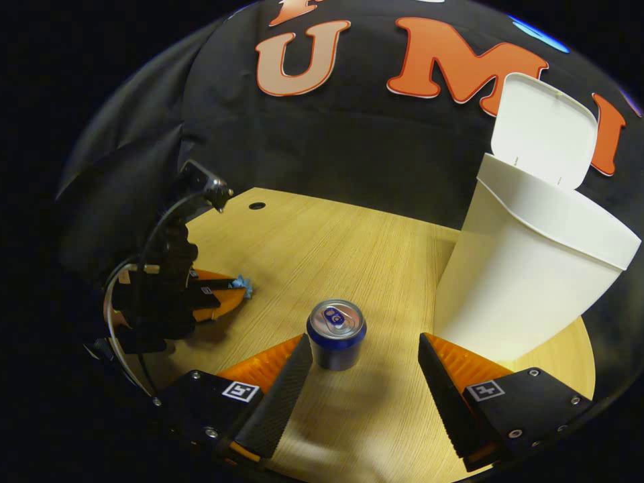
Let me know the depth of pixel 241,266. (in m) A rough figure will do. Looks like 0.44 meters.
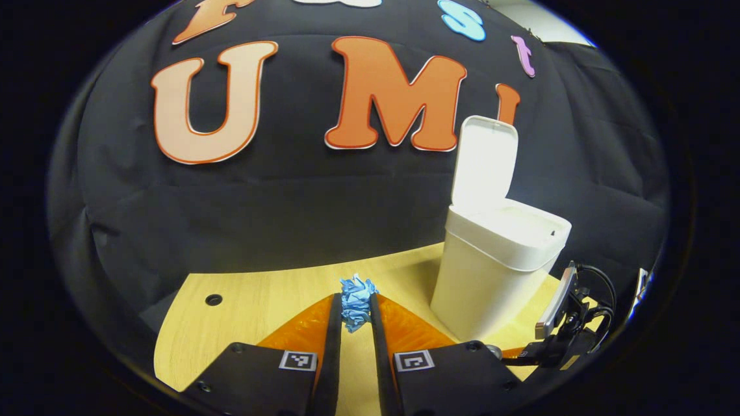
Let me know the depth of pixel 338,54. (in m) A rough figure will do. Looks like 0.34 meters.
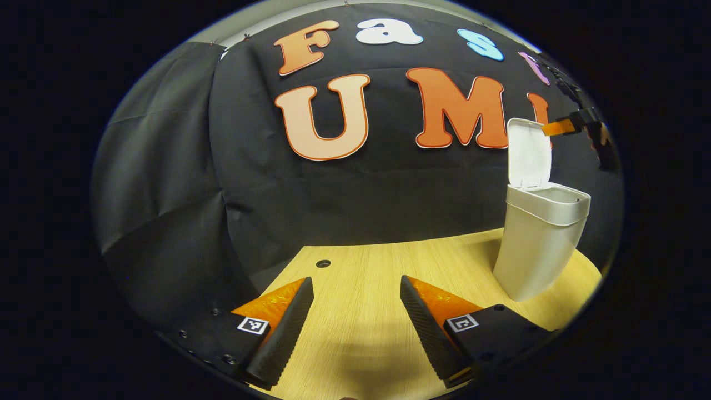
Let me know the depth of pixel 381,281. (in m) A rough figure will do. Looks like 0.48 meters.
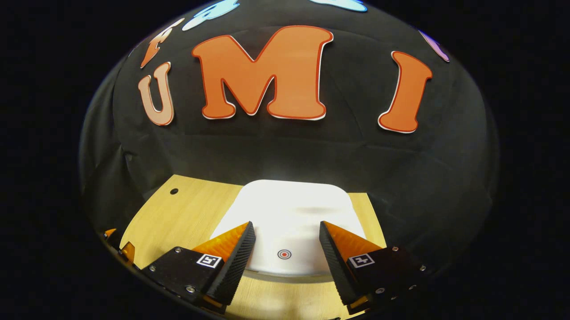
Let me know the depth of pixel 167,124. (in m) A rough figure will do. Looks like 0.39 meters.
